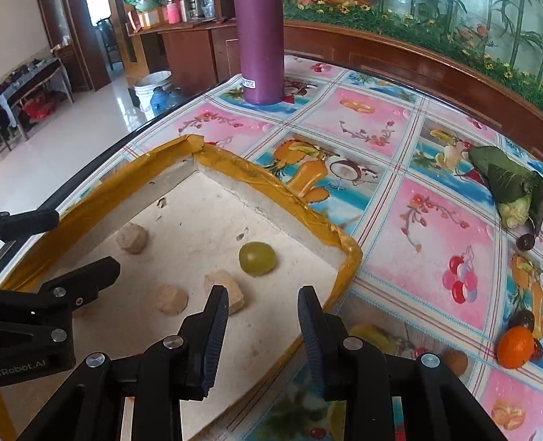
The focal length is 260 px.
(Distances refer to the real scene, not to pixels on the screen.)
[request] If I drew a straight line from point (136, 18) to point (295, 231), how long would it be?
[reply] About 198.6 centimeters, straight-line.
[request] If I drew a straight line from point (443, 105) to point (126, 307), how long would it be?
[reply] About 48.9 centimeters, straight-line.
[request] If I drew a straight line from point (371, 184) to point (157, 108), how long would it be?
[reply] About 159.3 centimeters, straight-line.
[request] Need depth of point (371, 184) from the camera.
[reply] Around 24.8 centimeters.
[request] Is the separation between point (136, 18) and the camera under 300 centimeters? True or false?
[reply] true
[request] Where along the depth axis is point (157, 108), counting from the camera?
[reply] Approximately 144.2 centimeters.
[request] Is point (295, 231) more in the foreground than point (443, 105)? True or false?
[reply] true
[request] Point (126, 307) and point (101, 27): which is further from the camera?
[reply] Point (101, 27), it's more distant.
